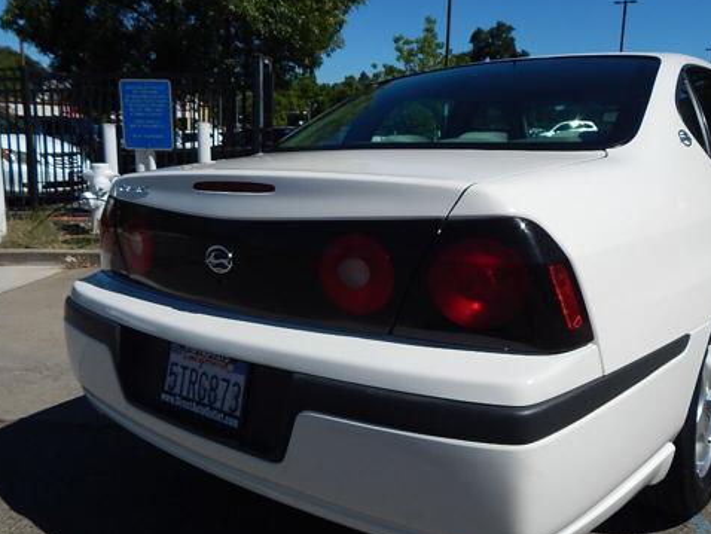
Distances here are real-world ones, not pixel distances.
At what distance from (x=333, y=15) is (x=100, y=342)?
58.5 feet

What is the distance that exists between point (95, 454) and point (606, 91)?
7.90 feet

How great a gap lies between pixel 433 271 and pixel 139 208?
43.3 inches

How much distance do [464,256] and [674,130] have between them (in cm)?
110

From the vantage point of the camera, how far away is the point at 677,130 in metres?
2.08

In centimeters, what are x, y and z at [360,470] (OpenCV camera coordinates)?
(1, 44, 144)

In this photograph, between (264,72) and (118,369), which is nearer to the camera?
(118,369)

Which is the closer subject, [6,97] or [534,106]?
[534,106]

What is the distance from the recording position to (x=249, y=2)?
15.0 meters

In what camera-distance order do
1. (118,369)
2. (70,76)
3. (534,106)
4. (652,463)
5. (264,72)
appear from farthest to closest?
(70,76) > (264,72) > (534,106) > (118,369) > (652,463)

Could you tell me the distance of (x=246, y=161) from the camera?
2174 mm

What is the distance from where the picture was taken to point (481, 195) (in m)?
1.42

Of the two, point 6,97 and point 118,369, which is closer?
point 118,369

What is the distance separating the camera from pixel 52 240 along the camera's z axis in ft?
23.2

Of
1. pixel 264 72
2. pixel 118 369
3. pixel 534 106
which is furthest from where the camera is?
pixel 264 72

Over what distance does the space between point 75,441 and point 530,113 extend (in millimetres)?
2288

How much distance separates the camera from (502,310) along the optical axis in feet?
4.62

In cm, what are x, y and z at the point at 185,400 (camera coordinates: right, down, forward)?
(-45, 36, 182)

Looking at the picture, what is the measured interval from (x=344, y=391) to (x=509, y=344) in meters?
0.37

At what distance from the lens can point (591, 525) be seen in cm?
152

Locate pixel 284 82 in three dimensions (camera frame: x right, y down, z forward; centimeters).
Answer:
(-205, -538, 1934)

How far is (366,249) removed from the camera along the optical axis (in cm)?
154

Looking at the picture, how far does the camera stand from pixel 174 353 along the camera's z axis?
6.02ft
